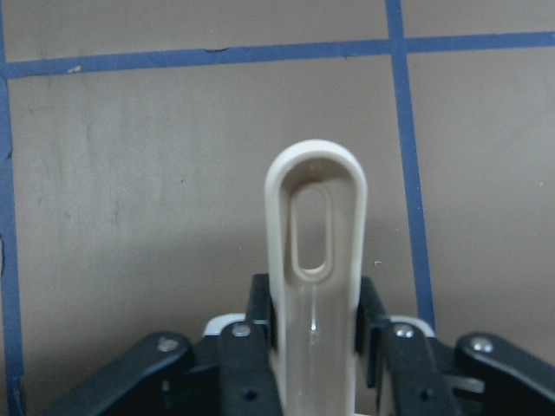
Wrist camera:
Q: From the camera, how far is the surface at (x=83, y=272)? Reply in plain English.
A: It's about 229 millimeters away.
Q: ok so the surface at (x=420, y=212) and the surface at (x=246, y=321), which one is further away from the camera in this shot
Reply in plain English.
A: The surface at (x=420, y=212) is farther.
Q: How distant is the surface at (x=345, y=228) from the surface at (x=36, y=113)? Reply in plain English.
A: Estimated: 196 millimeters.
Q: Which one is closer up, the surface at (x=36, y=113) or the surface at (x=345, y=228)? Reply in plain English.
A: The surface at (x=345, y=228) is nearer.
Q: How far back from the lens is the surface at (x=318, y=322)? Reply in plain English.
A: Maybe 154 millimeters.
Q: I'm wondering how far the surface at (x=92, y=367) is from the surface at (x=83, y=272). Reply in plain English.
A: Roughly 53 millimeters in a straight line.
